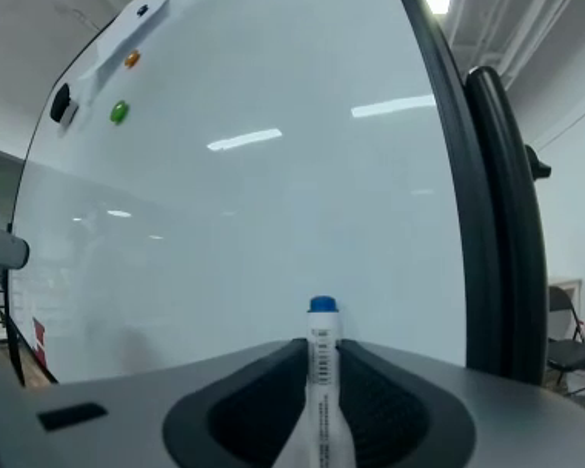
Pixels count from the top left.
Can you see a white whiteboard marker?
Yes
Say the depth of the point at x=254, y=122. A rough figure will do. Reply in plain English.
That's 160 millimeters.
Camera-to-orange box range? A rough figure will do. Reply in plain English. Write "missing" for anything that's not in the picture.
missing
What depth would a depth sensor at the camera report for the point at x=279, y=65? A rough figure will do. Reply in plain English.
The point at x=279, y=65 sits about 161 millimeters away.
